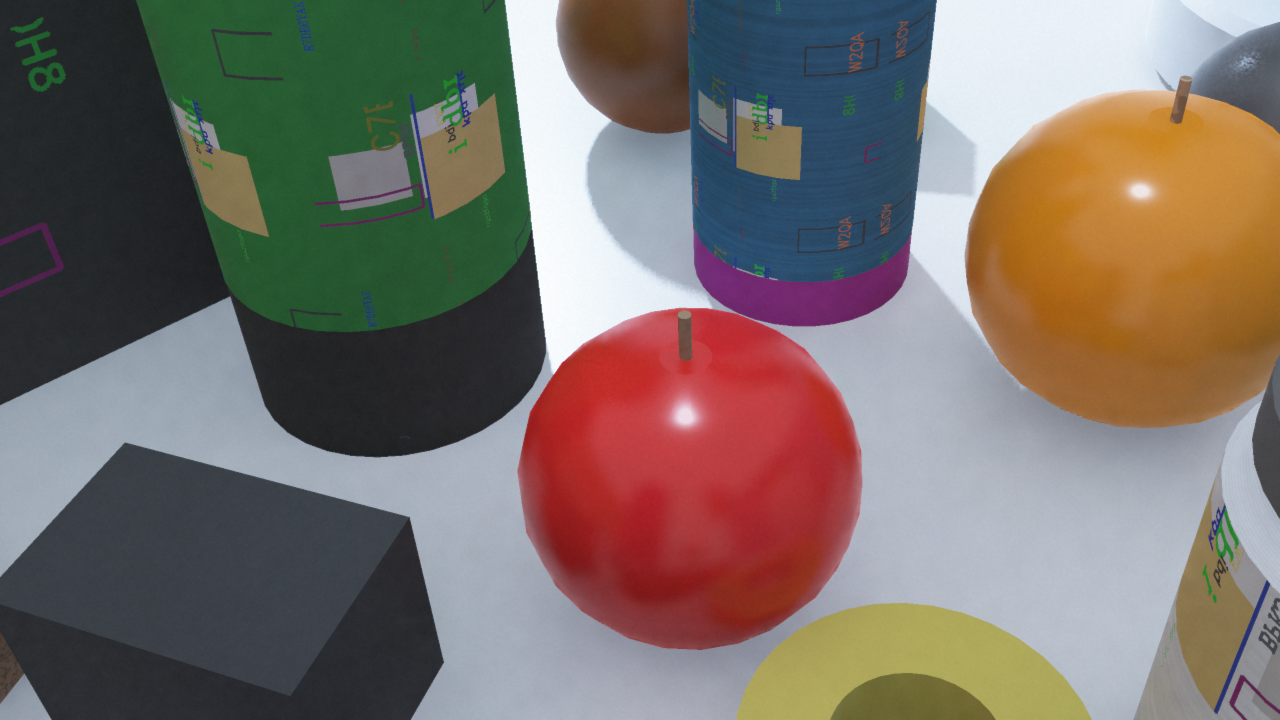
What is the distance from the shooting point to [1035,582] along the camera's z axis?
11.33 inches

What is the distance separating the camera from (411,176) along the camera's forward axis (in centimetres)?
27.9

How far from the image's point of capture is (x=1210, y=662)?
200mm

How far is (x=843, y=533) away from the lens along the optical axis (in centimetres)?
25.6

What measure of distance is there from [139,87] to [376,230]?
91mm

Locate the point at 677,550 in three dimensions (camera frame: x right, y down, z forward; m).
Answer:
(0.007, 0.034, 0.239)

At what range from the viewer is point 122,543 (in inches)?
9.77

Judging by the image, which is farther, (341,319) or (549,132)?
(549,132)

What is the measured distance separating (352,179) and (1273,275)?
0.191m

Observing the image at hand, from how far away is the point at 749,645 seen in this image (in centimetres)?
27.9

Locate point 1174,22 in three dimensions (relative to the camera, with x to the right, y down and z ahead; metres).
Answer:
(0.171, -0.108, 0.425)

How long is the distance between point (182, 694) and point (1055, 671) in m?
0.158

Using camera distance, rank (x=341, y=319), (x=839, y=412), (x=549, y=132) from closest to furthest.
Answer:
(x=839, y=412)
(x=341, y=319)
(x=549, y=132)

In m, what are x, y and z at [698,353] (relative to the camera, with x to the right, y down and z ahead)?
(0.011, -0.001, 0.252)

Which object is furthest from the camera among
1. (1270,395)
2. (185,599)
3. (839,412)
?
(839,412)

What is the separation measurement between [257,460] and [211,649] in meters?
0.104

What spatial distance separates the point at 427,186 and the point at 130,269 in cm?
11.4

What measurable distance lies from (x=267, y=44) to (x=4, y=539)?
0.461ft

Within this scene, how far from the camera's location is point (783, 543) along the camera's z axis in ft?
0.797

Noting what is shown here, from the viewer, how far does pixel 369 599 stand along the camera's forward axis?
24.1 cm

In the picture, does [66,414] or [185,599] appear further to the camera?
[66,414]

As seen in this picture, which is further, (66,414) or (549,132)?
(549,132)

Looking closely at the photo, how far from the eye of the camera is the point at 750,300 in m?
0.356
